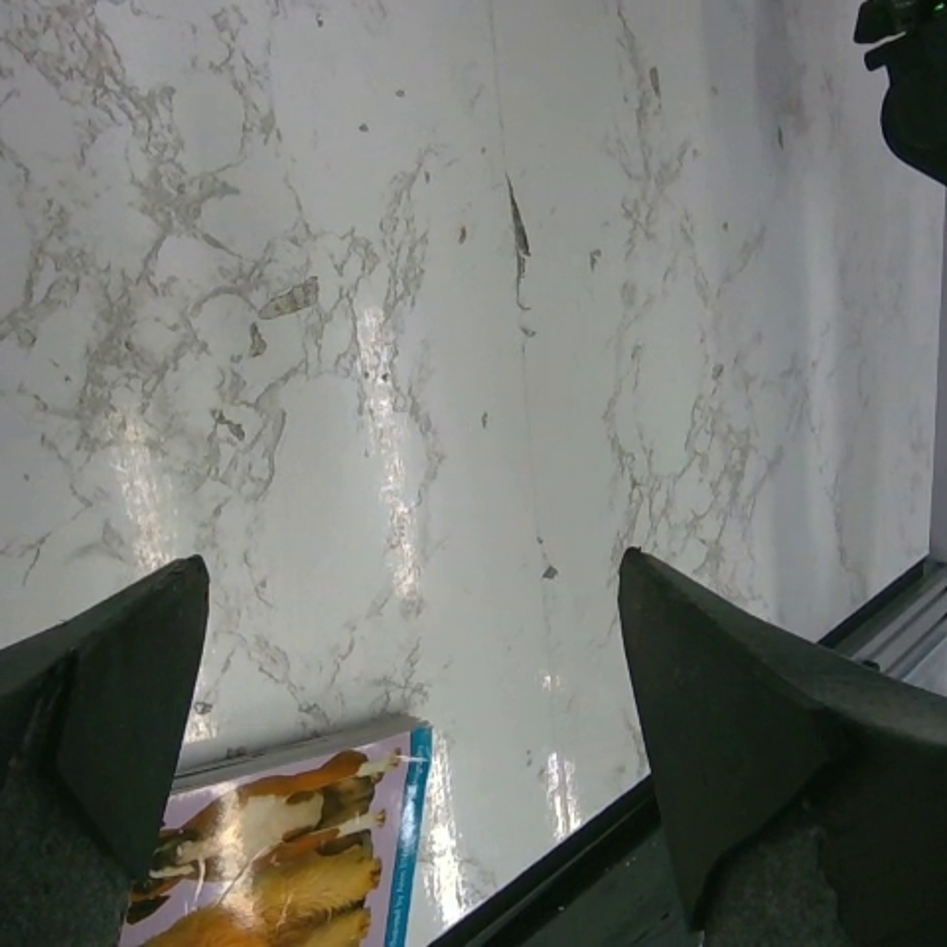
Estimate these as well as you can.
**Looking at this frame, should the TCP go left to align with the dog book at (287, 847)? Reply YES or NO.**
YES

